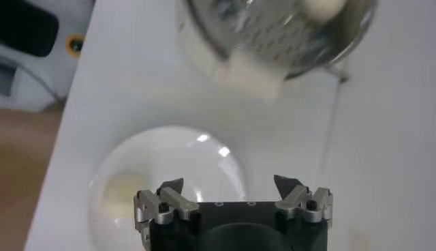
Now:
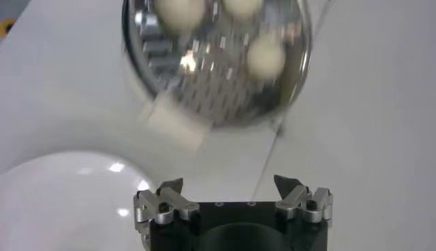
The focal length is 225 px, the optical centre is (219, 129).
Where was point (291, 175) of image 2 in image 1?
[367, 123]
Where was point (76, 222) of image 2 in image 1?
hidden
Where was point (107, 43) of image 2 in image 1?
[164, 26]
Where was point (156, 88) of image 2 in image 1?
[228, 48]
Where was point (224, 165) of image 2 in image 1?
[291, 125]
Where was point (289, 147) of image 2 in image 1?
[357, 96]
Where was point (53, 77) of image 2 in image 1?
[126, 67]
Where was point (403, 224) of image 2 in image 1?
out of view
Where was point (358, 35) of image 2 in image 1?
out of view
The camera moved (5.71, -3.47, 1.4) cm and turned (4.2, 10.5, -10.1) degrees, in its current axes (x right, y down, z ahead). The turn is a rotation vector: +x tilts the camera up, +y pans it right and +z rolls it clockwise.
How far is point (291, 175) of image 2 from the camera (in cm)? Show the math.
Match in image 1: (367, 123)
Lens distortion: small
Corrected for the turn = (367, 123) rotated by (-4.2, -10.5, 10.1) degrees = (312, 160)
Disparity in x = 312 - 291 = 21 px
Pixels from centre = 312 - 219 = 93 px
Depth = (focal length * move right - pixels from centre * move ahead) / disparity = (225 * 5.71 - 93 * 1.4) / 21 = (1284.75 - 130.2) / 21 = 1154.55 / 21 = 55.0 cm
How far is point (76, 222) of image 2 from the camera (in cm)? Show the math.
Match in image 1: hidden, so can't triangulate
Depth ~ 41.1 cm
